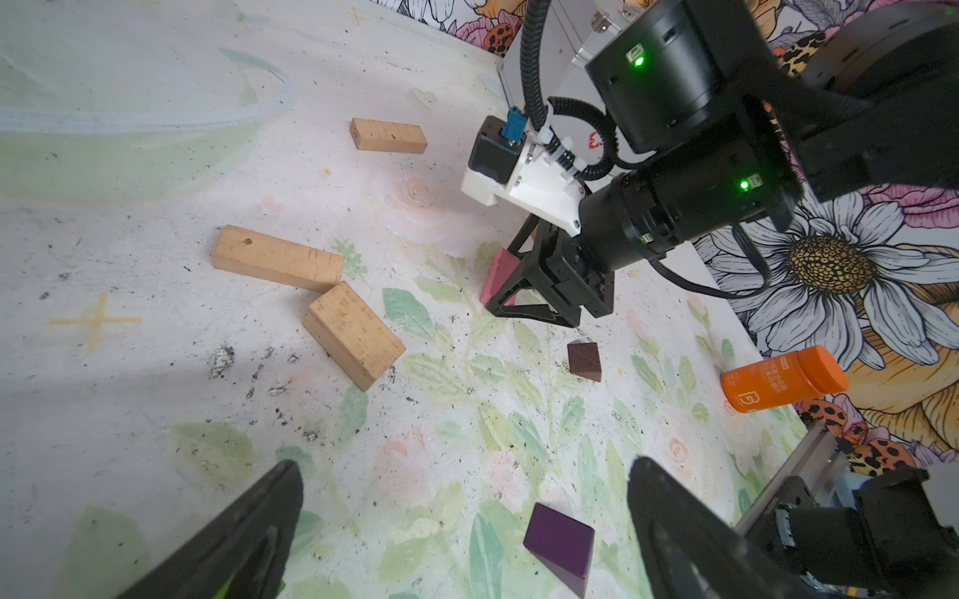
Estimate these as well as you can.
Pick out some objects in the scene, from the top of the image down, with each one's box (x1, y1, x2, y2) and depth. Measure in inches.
1. wooden block: [350, 118, 428, 154]; 12.6 in
2. wooden block: [213, 226, 344, 293]; 8.4 in
3. wooden block: [304, 282, 406, 391]; 8.3 in
4. wooden block: [567, 342, 602, 382]; 13.1 in
5. orange bottle: [721, 345, 849, 412]; 15.1 in
6. purple block: [523, 503, 594, 598]; 8.9 in

